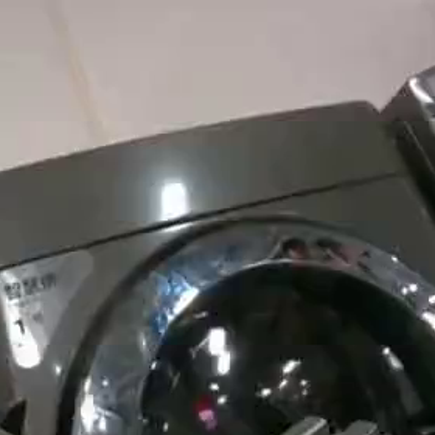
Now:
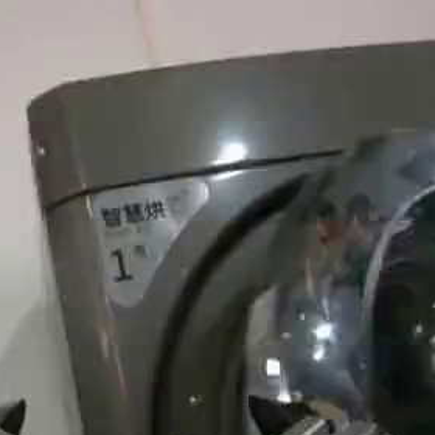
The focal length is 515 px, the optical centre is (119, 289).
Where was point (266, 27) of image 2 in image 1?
[192, 79]
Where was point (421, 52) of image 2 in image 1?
[276, 122]
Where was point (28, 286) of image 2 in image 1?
out of view
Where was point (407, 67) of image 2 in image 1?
[264, 136]
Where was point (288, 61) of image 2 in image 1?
[160, 142]
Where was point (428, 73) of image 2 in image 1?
[282, 140]
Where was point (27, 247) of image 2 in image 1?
out of view
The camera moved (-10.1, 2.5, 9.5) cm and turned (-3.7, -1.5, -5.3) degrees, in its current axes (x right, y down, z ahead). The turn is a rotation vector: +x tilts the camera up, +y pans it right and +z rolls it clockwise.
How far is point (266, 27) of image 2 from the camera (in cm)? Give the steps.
Match in image 1: (192, 79)
Lens distortion: small
With the camera's turn undone = (192, 79) rotated by (3.7, 1.5, 5.3) degrees = (229, 47)
Shift in x = 229 - 266 = -37 px
Pixels from centre = 229 - 119 = 110 px
Depth = (focal length * move right - pixels from centre * move ahead) / shift = (515 * (-10.1) - 110 * 9.5) / (-37) = (-5201.5 - 1045) / (-37) = -6246.5 / (-37) = 168.8 cm
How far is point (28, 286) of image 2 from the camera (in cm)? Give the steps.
Match in image 1: out of view, so can't triangulate
Depth ≈ 131.0 cm
